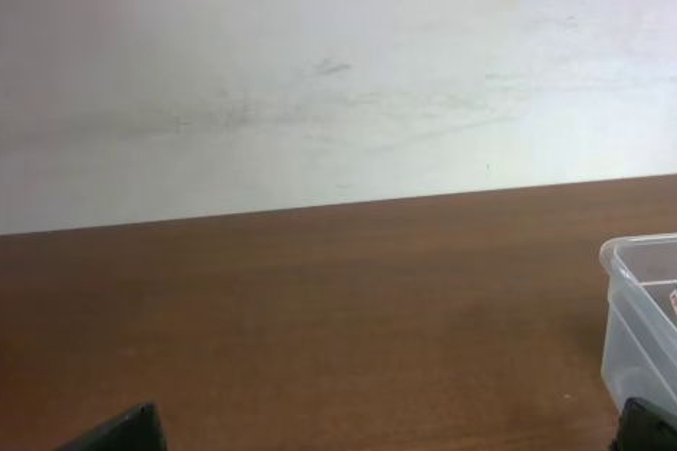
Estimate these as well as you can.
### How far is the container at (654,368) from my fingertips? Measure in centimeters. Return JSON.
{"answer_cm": 19.6}

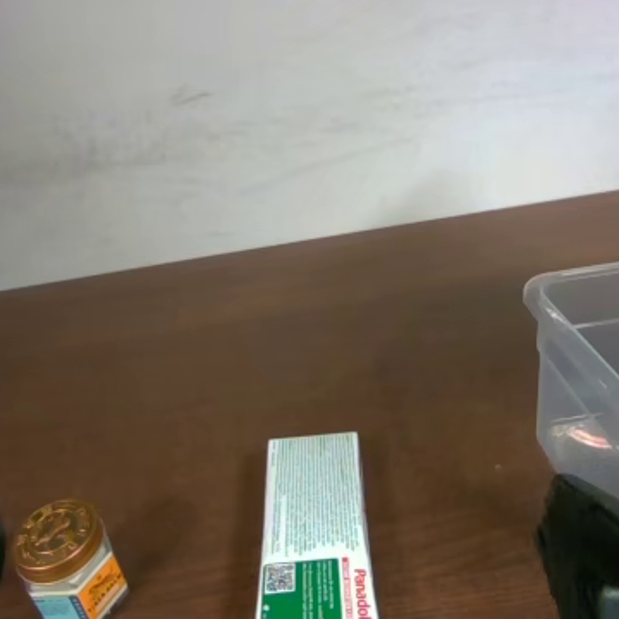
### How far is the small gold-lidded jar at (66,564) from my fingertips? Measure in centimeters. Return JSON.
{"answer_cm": 18.4}

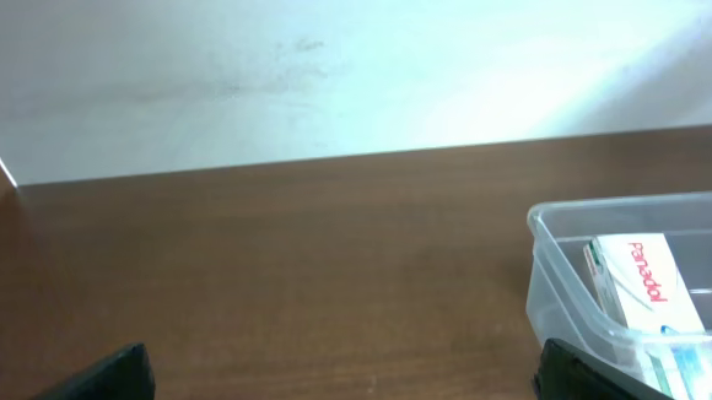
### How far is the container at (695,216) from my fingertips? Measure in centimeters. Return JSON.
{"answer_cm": 34.5}

